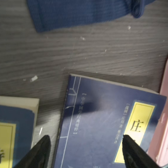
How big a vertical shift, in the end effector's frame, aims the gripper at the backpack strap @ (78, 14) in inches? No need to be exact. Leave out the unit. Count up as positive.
4
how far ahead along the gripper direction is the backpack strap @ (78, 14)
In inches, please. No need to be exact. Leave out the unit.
2
